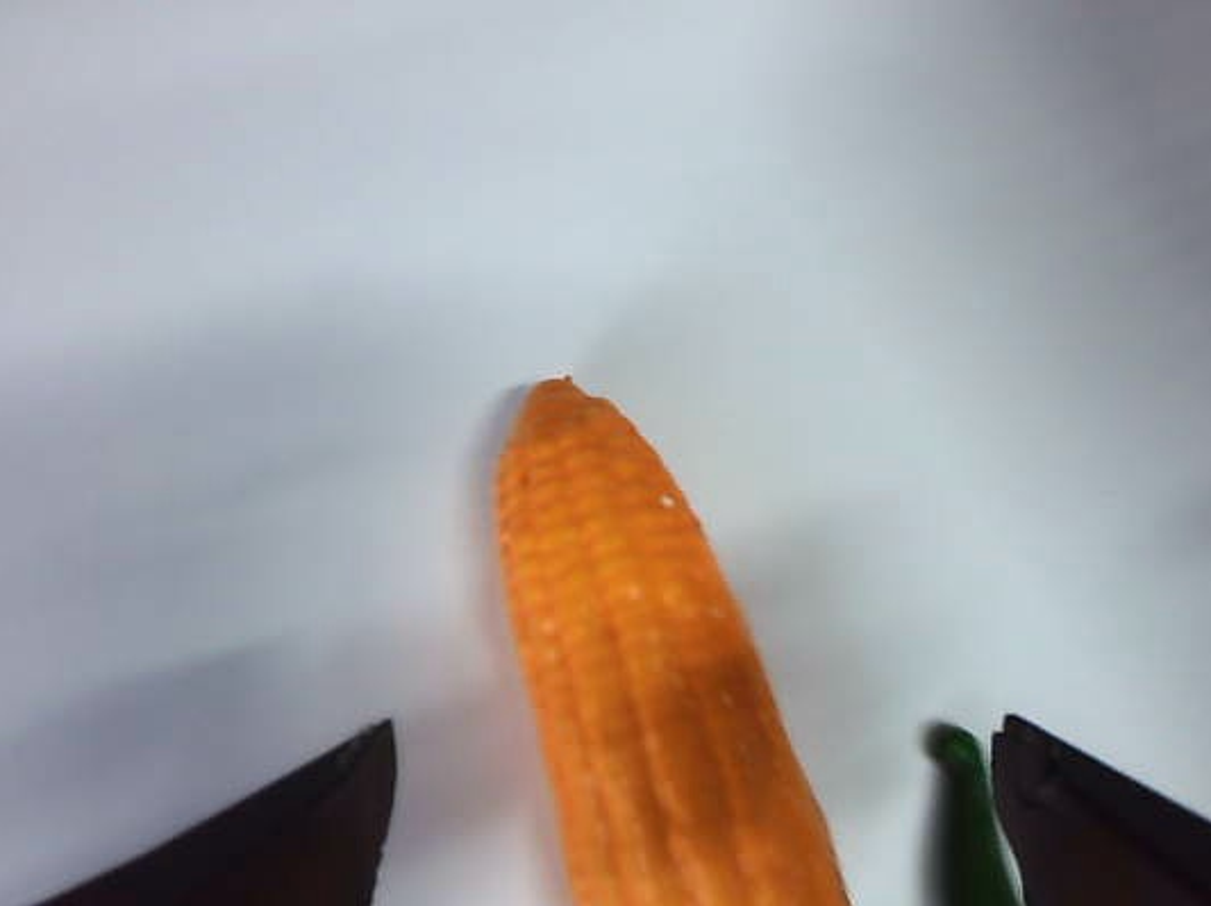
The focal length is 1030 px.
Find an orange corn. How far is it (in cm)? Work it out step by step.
Pixel: (710, 895)
Edges: (549, 765), (776, 708)
Size in pixels = sqrt((776 - 549)^2 + (765 - 708)^2) = 234 px
Actual size ≈ 4.3 cm
Depth = focal length * actual size / size in pixels = 1030 * 4.3 / 234 = 18.9 cm
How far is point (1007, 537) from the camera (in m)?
0.257
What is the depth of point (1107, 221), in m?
0.284
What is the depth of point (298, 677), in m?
0.211
